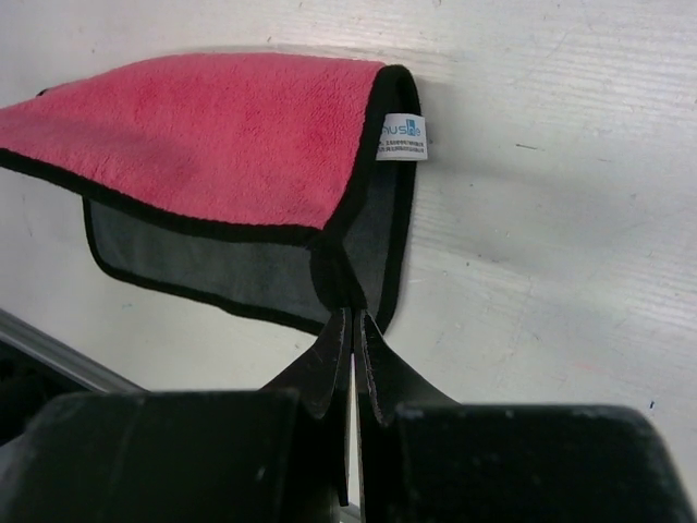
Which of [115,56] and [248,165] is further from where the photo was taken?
[115,56]

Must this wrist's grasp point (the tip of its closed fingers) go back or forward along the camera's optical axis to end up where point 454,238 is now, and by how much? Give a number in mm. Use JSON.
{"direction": "forward", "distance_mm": 83}

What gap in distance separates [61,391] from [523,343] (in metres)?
0.48

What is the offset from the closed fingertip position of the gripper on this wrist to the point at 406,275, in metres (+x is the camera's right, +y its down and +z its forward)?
(0.030, -0.014, 0.102)

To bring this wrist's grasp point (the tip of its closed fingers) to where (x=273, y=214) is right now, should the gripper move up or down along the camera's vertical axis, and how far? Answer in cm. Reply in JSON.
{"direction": "up", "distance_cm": 4.3}

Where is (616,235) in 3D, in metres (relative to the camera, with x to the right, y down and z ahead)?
(0.121, -0.015, 0.197)

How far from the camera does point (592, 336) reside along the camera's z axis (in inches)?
8.41

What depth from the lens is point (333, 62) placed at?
203 mm

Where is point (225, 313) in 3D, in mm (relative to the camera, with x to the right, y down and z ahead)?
(-100, 34, 327)

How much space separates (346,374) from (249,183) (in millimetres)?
138

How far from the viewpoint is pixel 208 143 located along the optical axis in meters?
0.22

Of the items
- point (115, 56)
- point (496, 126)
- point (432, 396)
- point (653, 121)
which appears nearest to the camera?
point (432, 396)

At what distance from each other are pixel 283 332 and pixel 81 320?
0.834 feet

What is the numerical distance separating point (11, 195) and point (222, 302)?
0.28m

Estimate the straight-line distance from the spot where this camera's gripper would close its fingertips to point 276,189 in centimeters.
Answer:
8.2

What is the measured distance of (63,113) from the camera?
24.9cm

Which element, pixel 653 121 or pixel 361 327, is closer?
pixel 361 327

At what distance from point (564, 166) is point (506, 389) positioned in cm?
12.5

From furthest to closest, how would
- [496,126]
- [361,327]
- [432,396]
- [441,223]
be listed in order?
[441,223], [496,126], [361,327], [432,396]

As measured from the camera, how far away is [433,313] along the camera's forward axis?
250mm

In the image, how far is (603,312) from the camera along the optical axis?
0.21 meters

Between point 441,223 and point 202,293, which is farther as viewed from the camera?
point 202,293

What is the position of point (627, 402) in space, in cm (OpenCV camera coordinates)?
(13.7, 6.8, 21.5)

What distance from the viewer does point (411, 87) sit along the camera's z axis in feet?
0.69

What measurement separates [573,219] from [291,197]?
13.4 centimetres

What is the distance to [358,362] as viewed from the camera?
9.9 cm

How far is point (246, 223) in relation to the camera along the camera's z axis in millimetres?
198
